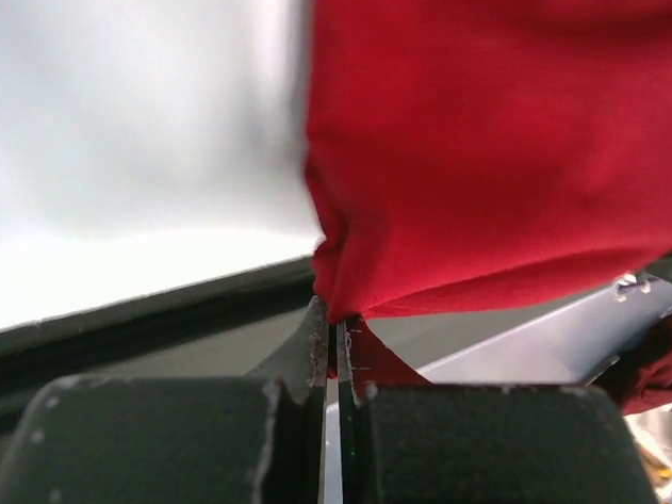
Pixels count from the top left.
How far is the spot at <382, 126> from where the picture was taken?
5.9 inches
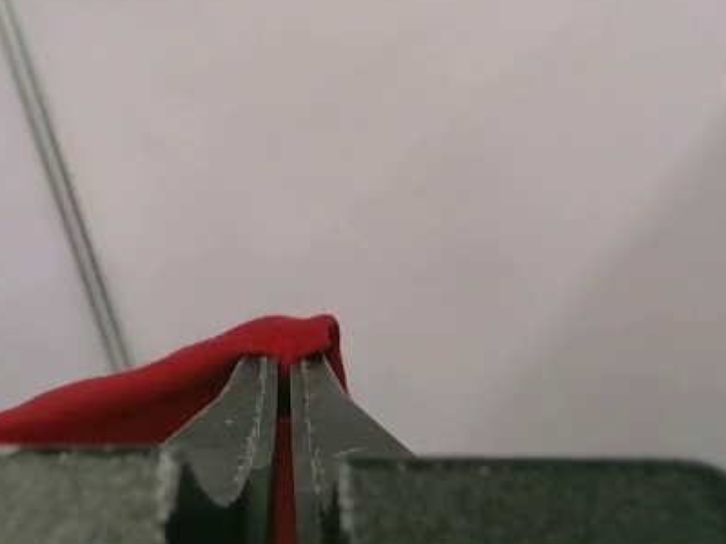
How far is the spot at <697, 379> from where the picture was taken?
30.0 inches
